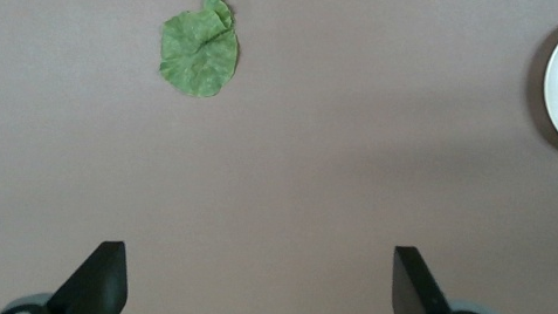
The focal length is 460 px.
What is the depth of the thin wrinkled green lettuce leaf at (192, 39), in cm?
60.9
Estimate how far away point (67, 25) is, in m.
0.598
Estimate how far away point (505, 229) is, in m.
0.628
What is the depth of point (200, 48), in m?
0.596
